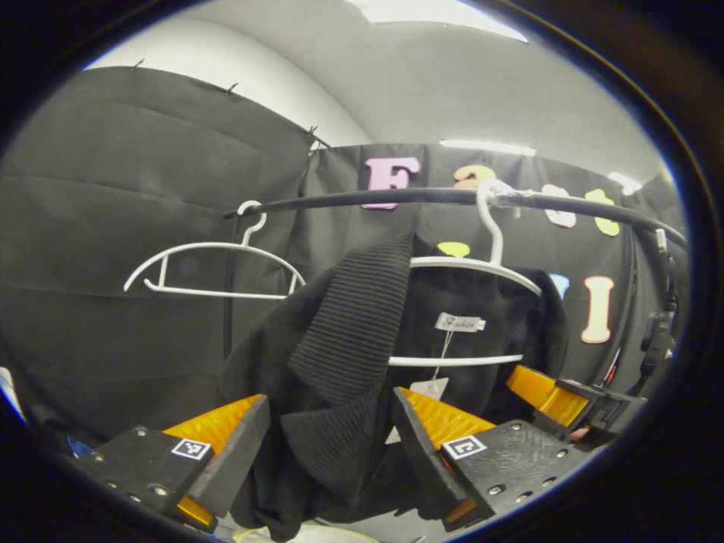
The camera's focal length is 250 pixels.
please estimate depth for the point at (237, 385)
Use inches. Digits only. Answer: 5.6
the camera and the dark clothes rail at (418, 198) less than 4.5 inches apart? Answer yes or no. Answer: no
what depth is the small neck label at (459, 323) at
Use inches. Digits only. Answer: 8.2
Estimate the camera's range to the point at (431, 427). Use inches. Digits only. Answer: 3.7
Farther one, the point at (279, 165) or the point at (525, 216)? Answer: point at (279, 165)
